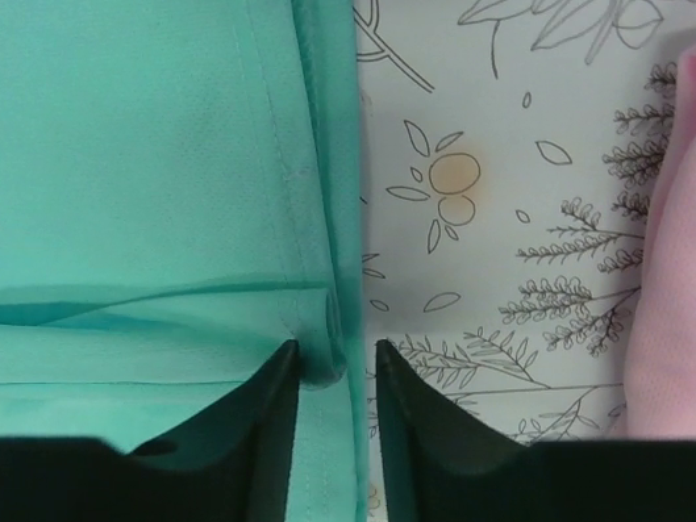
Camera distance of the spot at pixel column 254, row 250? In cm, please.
14.2 centimetres.

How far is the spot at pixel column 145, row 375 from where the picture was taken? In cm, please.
15.7 centimetres.

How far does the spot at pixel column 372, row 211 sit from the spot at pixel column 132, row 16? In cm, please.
7.4 centimetres.

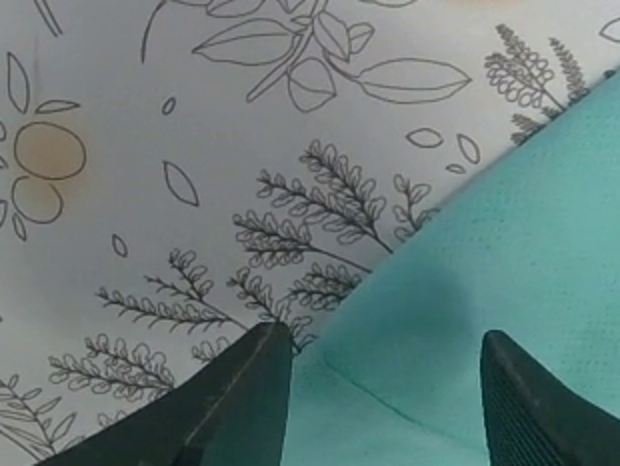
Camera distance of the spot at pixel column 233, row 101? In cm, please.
14.5 centimetres.

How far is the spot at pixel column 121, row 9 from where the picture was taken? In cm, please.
14.0 centimetres.

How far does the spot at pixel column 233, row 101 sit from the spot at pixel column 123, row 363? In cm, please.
6.0 centimetres.

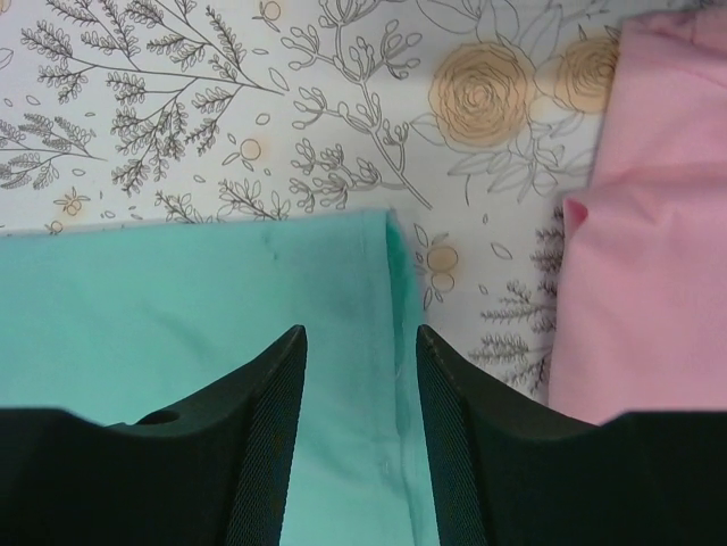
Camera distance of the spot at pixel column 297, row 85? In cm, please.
18.1 centimetres.

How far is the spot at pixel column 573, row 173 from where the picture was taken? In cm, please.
17.2 centimetres.

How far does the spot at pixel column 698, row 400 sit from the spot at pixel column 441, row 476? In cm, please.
13.0 centimetres.

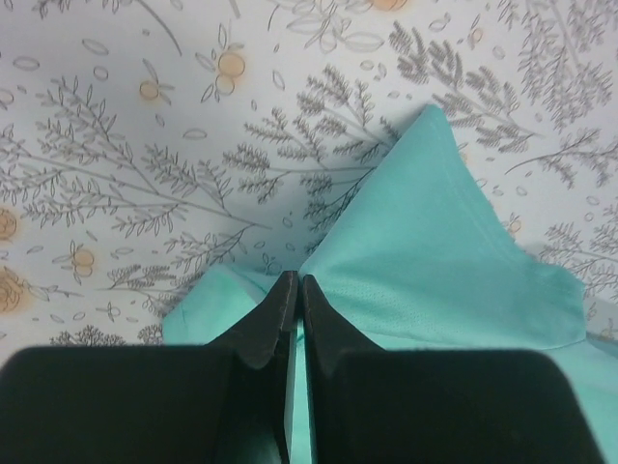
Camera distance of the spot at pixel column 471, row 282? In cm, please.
23.6 centimetres.

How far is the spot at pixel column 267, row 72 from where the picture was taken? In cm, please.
19.0 centimetres.

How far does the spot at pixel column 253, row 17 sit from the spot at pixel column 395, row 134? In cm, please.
9.5 centimetres.

